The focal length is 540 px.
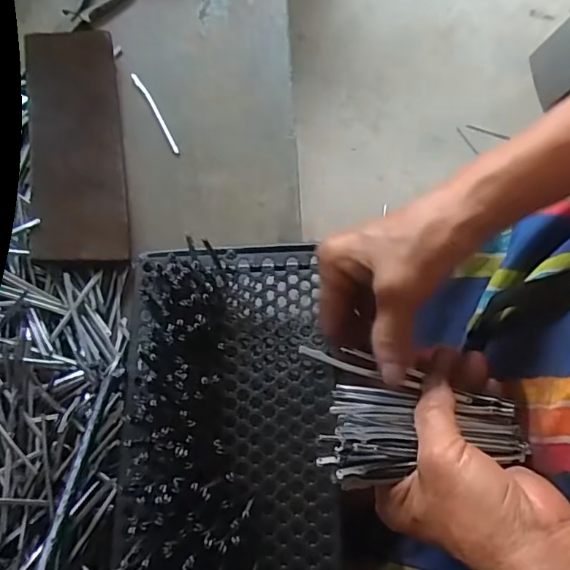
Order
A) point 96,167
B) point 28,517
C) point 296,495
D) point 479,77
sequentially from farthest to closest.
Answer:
point 479,77 > point 96,167 > point 28,517 > point 296,495

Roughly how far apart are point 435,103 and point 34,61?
0.852 metres

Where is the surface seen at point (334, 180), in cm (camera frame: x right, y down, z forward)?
(9.9, -21.0, 109.2)

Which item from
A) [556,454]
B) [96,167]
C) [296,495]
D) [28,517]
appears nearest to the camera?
[556,454]

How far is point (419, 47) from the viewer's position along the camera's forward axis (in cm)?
120.2

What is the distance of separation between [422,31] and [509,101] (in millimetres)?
256

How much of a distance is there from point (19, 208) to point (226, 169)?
0.194 meters

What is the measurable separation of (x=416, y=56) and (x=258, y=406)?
1055mm

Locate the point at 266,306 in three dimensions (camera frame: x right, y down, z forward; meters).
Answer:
(-0.013, 0.015, 0.391)

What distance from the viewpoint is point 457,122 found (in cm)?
112.8

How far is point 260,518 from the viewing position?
34.5 centimetres

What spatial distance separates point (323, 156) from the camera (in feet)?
3.658

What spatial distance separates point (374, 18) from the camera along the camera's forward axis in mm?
1215

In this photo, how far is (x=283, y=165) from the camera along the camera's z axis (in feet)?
1.713

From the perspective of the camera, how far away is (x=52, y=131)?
51.9 cm

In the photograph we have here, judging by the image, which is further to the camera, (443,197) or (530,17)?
(530,17)

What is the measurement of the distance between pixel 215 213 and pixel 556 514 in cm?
36.9

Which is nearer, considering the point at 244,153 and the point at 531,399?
the point at 531,399

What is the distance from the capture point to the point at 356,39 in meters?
1.187

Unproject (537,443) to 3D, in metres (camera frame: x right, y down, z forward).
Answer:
(0.141, 0.089, 0.305)

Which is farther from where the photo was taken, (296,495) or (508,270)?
(508,270)

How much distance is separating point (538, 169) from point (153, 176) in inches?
13.73

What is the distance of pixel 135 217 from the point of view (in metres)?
0.509
